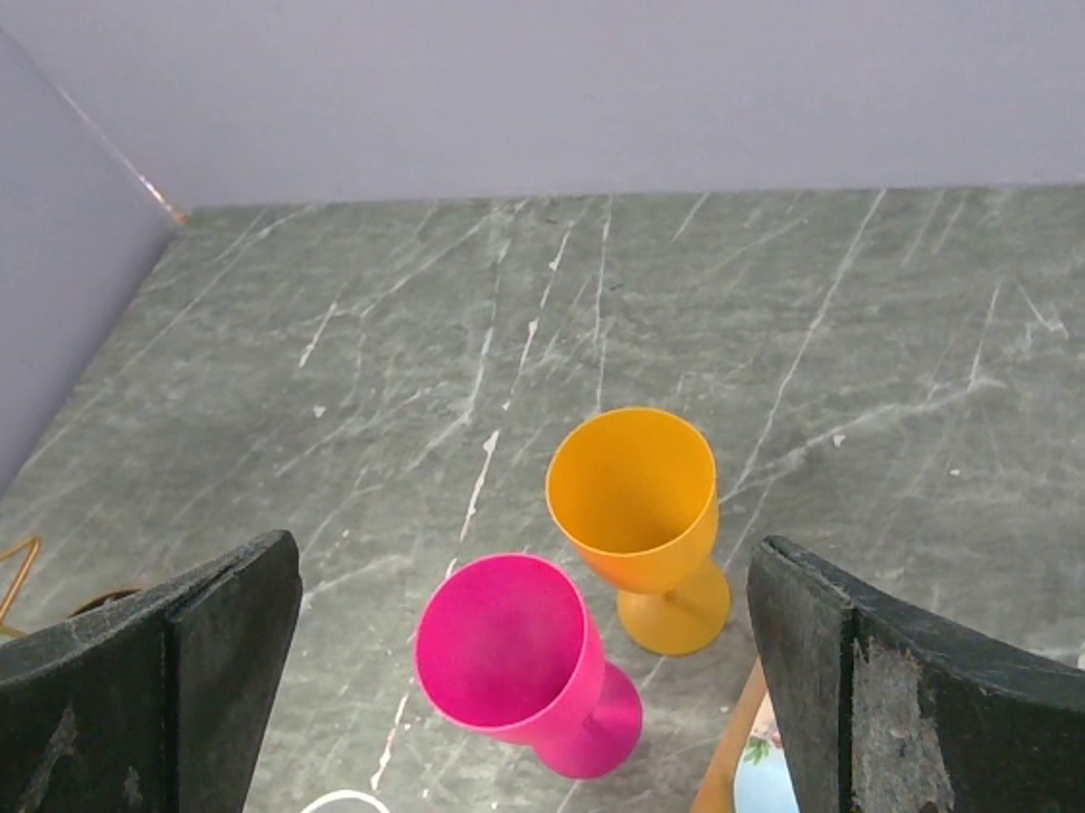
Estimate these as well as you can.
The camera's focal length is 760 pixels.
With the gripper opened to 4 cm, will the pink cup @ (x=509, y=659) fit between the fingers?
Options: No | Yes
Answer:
No
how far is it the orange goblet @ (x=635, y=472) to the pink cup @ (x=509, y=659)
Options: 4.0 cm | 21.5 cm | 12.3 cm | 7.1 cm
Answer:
12.3 cm
